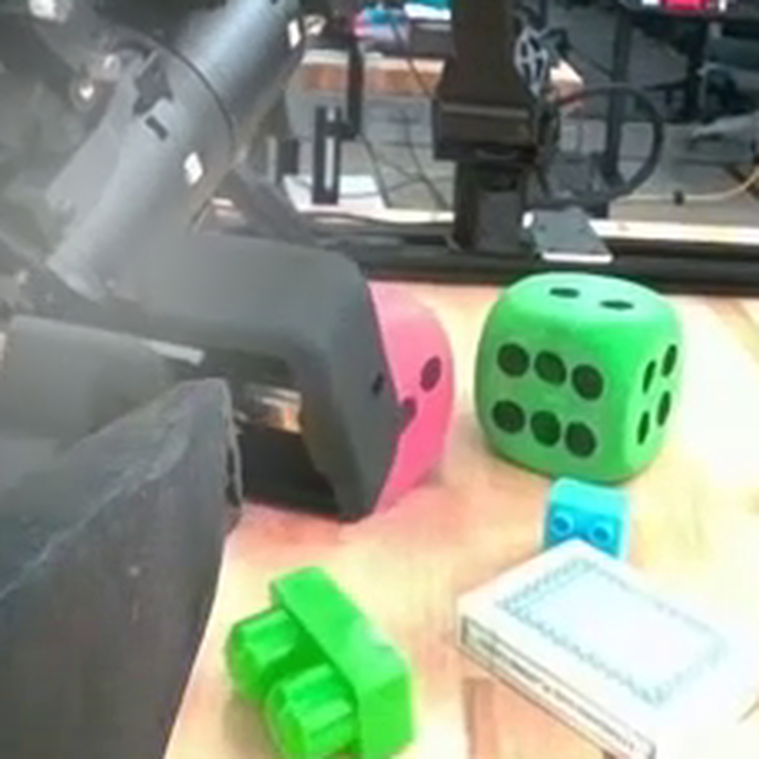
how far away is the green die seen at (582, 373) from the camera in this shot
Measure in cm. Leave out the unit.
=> 48.6
